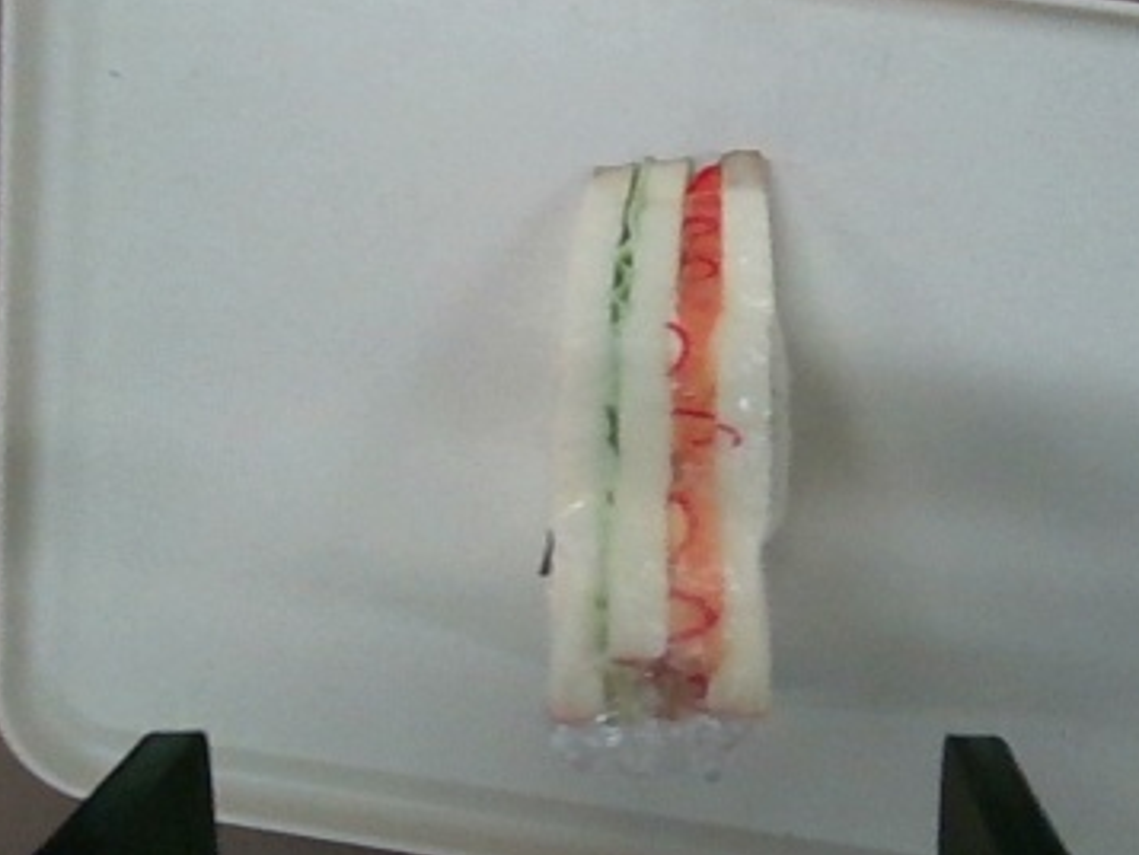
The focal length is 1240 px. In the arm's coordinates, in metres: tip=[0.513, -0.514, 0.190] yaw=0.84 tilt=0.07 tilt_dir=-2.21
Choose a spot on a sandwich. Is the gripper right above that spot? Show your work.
Sandwich: at (677, 438)
Spot straight below the gripper: (662, 490)
Gap right in the picture ≈ 0.004 m
Gap up in the picture ≈ 0.010 m
Picture right, in the arm's axes = (cos(yaw), sin(yaw)) = (cos(0.84), sin(0.84)) = (0.667, 0.745)
Picture up, in the arm's axes = (-sin(yaw), cos(yaw)) = (-0.745, 0.667)
Move = gap right * picture right + gap up * picture up = 0.004 * (0.667, 0.745) + 0.010 * (-0.745, 0.667) = (-0.005, 0.010) m
New position = tip + move = (0.513, -0.514) + (-0.005, 0.010) = (0.508, -0.504) m
Length of the move = sqrt((-0.005)^2 + 0.010^2) = 0.011 m
Lined up (within 0.02 m)? 0.011 < 0.02, so yes
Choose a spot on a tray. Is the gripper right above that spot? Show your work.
Tray: at (291, 183)
Spot straight below the gripper: (662, 490)
Gap right in the picture ≈ -0.105 m
Gap up in the picture ≈ 0.068 m
Picture right, in the arm's axes = (cos(yaw), sin(yaw)) = (cos(0.84), sin(0.84)) = (0.667, 0.745)
Picture up, in the arm's axes = (-sin(yaw), cos(yaw)) = (-0.745, 0.667)
Move = gap right * picture right + gap up * picture up = -0.105 * (0.667, 0.745) + 0.068 * (-0.745, 0.667) = (-0.121, -0.033) m
New position = tip + move = (0.513, -0.514) + (-0.121, -0.033) = (0.392, -0.547) m
Length of the move = sqrt((-0.121)^2 + (-0.033)^2) = 0.125 m
Lined up (within 0.02 m)? 0.125 >= 0.02, so no
